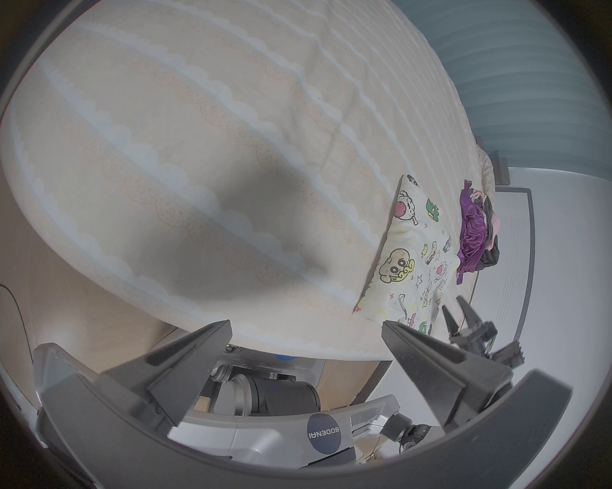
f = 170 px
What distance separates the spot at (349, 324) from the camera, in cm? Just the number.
19.3
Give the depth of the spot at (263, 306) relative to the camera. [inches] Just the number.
5.3
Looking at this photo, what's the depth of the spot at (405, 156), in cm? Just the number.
21.9
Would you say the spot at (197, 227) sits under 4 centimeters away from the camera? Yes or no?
no
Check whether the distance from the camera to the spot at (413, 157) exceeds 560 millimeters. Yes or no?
no
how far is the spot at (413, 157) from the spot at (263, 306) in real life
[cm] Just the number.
31.7
